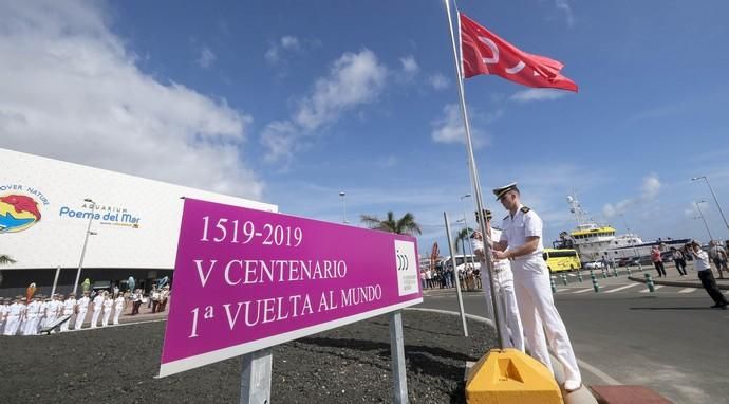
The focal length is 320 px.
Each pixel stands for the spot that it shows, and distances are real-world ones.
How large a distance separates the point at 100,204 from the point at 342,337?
32005 millimetres

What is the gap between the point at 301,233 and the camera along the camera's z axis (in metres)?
1.99

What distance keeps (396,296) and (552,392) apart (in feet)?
4.66

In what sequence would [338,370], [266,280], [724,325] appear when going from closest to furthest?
[266,280], [338,370], [724,325]

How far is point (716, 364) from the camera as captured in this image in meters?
3.66

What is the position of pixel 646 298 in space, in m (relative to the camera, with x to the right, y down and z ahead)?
(8.68, 2.98, 9.71)

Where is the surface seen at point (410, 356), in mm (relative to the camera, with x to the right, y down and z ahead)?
(632, 2129, 4332)

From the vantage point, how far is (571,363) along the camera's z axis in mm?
2873

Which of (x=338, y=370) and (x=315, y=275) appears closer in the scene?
(x=315, y=275)

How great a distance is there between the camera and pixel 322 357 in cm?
464

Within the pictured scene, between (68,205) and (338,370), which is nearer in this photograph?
(338,370)

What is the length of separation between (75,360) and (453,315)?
322 inches

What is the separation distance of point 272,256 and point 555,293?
611 inches

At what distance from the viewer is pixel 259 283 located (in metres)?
1.63

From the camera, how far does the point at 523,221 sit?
336 centimetres

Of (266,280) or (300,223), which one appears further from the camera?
(300,223)

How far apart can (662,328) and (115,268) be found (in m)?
36.5

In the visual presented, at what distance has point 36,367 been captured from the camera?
5312 millimetres

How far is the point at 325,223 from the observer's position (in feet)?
7.39

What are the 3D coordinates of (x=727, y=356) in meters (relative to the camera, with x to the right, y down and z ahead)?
(4.50, 1.92, 3.90)

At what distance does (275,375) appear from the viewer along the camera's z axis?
387 centimetres

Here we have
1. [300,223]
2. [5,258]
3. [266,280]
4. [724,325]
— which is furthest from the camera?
[5,258]

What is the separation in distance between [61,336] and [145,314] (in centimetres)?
1154
